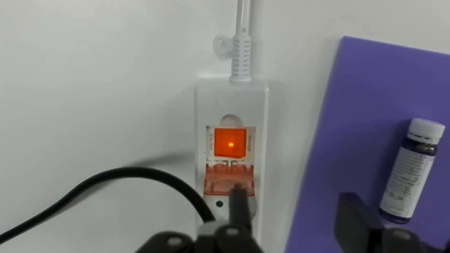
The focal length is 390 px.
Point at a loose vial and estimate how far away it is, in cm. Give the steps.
Pixel: (408, 177)
Edge pixels: (392, 220), (429, 120)
Size in the image = √((429 − 392)² + (220 − 120)²) = 107 px
Actual size ≈ 7.9 cm
Distance = focal length × actual size / size in the image = 390 × 7.9 / 107 = 28.8 cm
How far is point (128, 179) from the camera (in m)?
0.313
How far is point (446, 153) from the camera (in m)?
0.300
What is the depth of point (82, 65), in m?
0.282
